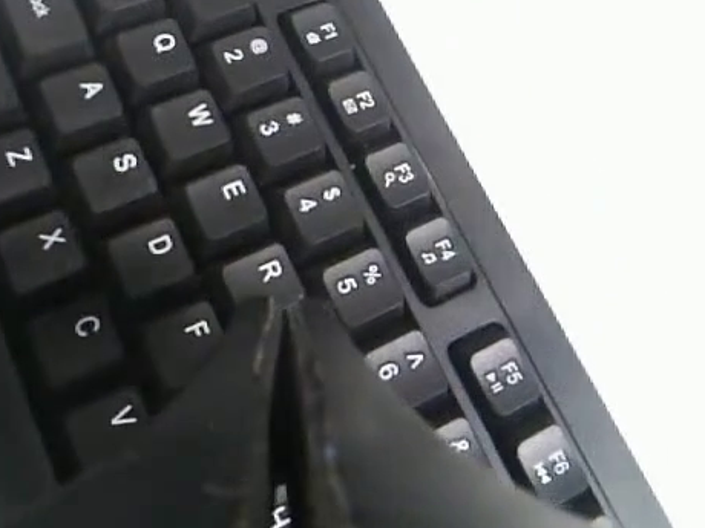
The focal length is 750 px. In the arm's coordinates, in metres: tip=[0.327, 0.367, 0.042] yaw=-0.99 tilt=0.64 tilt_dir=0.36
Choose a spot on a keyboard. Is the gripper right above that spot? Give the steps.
Keyboard: pixel (81, 130)
Going straight down, the gripper lands at: (252, 391)
Error right in the picture ~ -0.038 m
Error up in the picture ~ 0.052 m
Picture right, in the arm's axes = (cos(yaw), sin(yaw)) = (cos(-0.99), sin(-0.99)) = (0.549, -0.836)
Picture up, in the arm's axes = (-sin(yaw), cos(yaw)) = (0.836, 0.549)
Move = error right * picture right + error up * picture up = -0.038 * (0.549, -0.836) + 0.052 * (0.836, 0.549) = (0.023, 0.060) m
New position = tip + move = (0.327, 0.367) + (0.023, 0.060) = (0.350, 0.427) m
Length of the move = sqrt(0.023**2 + 0.060**2) = 0.064 m
Lined up (within 0.02 m)? 0.064 >= 0.02, so no
